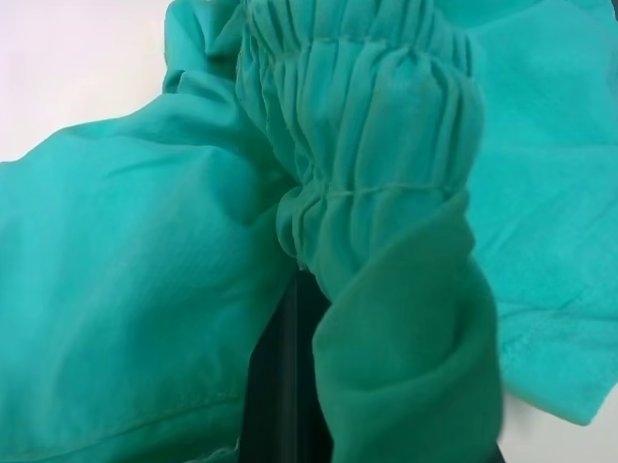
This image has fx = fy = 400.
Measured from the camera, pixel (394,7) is 71 millimeters away.
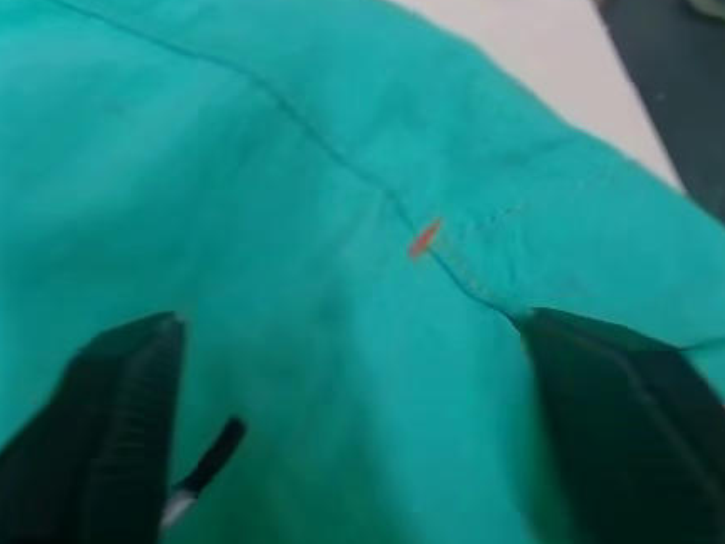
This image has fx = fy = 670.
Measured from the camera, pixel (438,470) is 92 millimeters away.
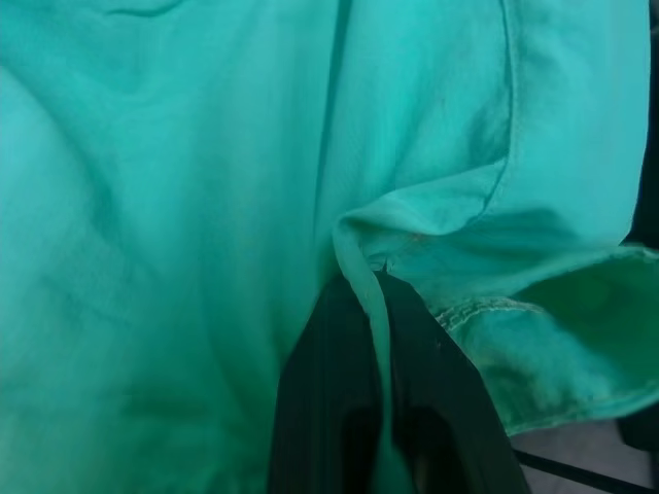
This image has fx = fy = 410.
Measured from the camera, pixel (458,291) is 92 millimeters away.
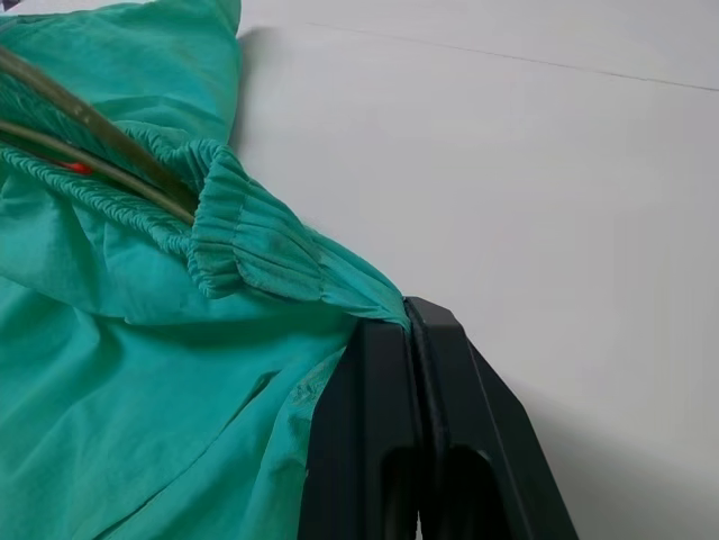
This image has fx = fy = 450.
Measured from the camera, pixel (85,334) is 166 millimeters away.
